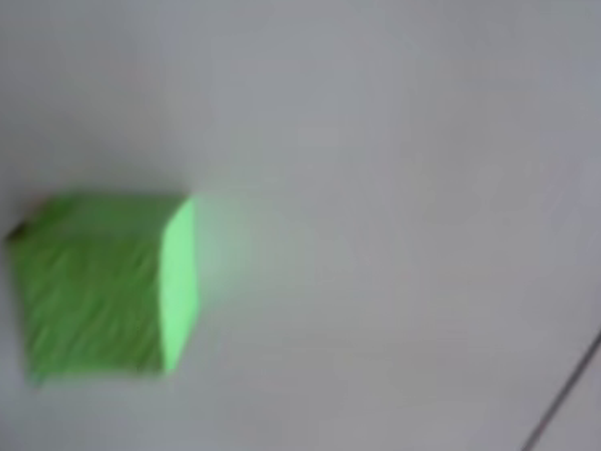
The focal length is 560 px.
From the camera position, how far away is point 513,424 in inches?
6.56

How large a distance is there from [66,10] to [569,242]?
134mm

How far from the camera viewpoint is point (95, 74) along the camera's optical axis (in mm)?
132

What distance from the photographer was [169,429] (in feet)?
0.543

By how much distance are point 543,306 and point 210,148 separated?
0.314ft

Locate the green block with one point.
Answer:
(105,285)

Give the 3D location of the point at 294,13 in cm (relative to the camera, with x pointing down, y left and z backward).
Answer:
(-4.8, 0.2, -13.1)

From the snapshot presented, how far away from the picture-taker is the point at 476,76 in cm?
13.7

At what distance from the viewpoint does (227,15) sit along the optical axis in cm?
13.0

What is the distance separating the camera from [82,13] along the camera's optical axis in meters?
0.127

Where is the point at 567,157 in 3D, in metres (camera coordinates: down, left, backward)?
(-0.016, -0.062, -0.143)

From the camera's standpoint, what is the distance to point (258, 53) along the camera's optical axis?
133 millimetres

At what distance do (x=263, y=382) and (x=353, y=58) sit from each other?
9.2 centimetres

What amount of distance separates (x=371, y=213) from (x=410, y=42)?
41mm

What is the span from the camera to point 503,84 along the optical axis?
0.138 m
